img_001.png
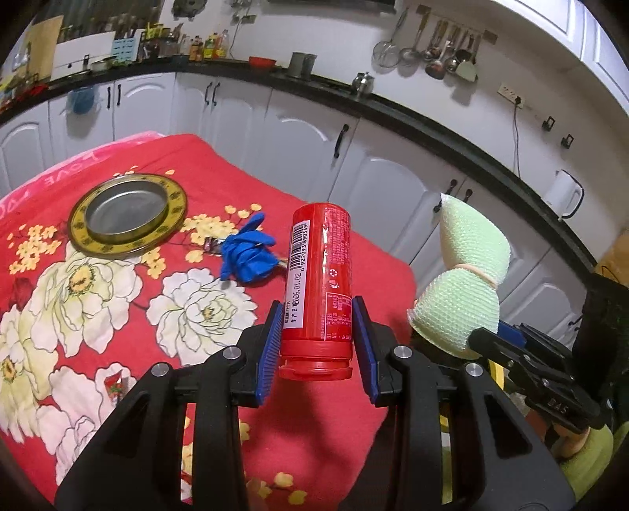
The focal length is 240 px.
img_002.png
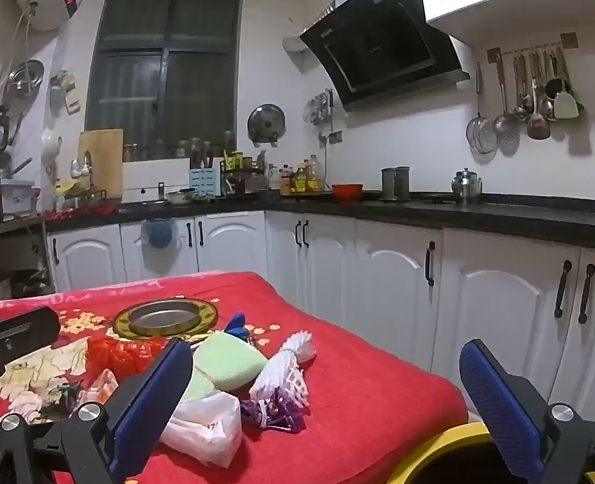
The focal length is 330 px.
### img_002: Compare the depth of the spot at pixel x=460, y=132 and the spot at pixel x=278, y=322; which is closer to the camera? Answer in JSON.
{"result": "spot at pixel x=278, y=322"}

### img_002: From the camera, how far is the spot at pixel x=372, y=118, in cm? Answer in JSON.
{"result_cm": 181.6}

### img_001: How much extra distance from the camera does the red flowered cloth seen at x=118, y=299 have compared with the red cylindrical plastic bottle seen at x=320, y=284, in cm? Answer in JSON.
{"result_cm": 7.5}

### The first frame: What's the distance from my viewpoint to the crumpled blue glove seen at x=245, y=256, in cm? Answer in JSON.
{"result_cm": 25.4}

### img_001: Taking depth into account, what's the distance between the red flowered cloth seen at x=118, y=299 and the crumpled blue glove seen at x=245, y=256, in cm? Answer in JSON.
{"result_cm": 15.2}

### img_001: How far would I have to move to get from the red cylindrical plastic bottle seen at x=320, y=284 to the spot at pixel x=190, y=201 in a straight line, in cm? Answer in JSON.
{"result_cm": 30.2}

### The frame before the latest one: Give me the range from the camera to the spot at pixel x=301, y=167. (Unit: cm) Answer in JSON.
{"result_cm": 91.2}

